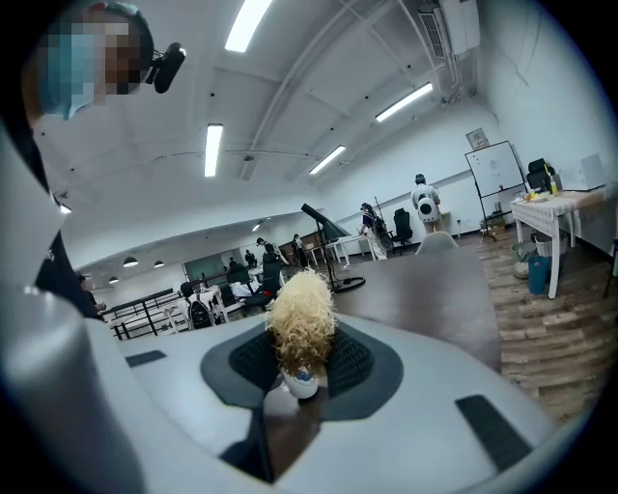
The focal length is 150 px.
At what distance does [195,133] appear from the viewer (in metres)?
1.965

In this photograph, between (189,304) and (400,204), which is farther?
(400,204)

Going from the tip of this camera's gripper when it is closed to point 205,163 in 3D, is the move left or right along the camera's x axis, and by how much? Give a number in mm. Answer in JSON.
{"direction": "left", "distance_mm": 1719}

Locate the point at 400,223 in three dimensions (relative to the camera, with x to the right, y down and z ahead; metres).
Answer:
(2.578, -0.524, 3.577)

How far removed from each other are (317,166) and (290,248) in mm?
3036

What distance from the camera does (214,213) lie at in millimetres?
3332

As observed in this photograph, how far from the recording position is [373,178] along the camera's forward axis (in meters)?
3.920

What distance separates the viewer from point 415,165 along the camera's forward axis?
9.585ft

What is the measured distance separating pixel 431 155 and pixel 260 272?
5.143 metres

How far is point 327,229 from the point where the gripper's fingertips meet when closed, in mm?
688

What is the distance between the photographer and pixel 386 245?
3369mm

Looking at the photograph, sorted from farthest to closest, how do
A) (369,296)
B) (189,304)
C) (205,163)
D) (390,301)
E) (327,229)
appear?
(205,163)
(189,304)
(327,229)
(369,296)
(390,301)

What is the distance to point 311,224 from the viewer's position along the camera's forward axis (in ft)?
19.224

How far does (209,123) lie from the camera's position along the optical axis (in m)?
1.903

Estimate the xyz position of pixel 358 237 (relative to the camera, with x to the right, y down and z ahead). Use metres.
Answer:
(1.519, -0.133, 4.081)

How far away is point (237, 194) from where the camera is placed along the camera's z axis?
3719mm

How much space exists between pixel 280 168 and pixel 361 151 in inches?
98.38

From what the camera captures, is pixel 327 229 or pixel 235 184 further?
pixel 235 184

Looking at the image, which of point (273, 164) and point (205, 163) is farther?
point (273, 164)

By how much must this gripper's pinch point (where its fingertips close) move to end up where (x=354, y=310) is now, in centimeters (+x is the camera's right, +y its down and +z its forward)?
(19.6, 21.2, 41.5)

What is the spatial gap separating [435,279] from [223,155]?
13.171 feet

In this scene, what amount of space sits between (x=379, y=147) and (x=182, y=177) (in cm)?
533.0

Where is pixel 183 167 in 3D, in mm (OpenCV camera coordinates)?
(-2850, -1749, 2560)

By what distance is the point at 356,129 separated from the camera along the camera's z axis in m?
3.057

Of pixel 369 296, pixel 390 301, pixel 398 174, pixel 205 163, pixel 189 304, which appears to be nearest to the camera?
pixel 390 301

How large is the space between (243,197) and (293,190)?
5.485 feet

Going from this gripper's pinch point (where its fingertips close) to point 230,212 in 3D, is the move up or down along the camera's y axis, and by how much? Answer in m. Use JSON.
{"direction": "up", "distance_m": 0.838}
